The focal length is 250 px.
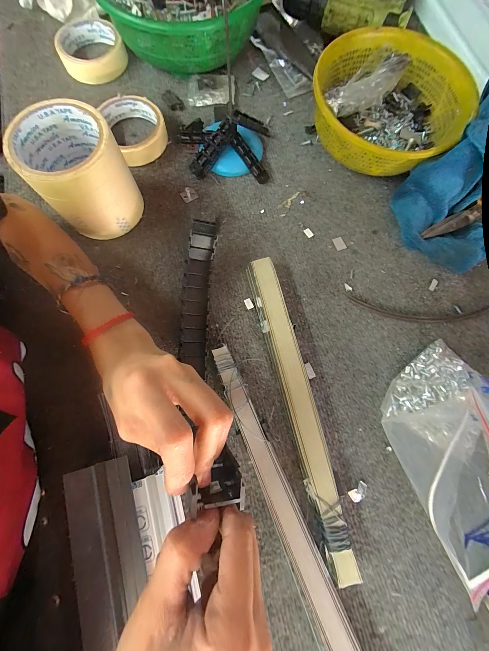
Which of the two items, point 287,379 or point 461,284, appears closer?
point 287,379

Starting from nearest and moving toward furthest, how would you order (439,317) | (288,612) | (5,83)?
1. (288,612)
2. (439,317)
3. (5,83)

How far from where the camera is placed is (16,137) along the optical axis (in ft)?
0.709

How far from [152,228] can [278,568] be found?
0.390m

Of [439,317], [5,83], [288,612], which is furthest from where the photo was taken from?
[5,83]

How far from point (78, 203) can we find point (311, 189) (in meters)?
0.276

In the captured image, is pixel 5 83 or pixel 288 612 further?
pixel 5 83

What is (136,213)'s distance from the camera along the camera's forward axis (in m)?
0.295

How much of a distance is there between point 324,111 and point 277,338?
272mm

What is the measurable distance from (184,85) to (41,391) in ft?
1.479

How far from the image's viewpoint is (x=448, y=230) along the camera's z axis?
0.314 m

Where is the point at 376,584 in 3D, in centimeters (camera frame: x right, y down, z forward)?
(12.4, 24.4, 24.0)

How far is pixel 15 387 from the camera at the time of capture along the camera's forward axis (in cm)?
20.1

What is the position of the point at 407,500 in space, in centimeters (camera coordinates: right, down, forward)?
(16.5, 17.7, 25.8)

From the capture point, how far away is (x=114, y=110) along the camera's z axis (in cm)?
32.0

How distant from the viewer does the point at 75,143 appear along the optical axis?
0.853ft

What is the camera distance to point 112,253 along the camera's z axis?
0.295 meters

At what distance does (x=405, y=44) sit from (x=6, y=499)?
62.1 cm

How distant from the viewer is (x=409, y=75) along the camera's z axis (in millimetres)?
325

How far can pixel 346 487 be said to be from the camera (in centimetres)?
25.6

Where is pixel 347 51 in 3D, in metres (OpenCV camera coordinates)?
(0.132, -0.355, 0.312)

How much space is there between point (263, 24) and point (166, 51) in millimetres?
175

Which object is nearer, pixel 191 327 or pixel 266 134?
pixel 191 327
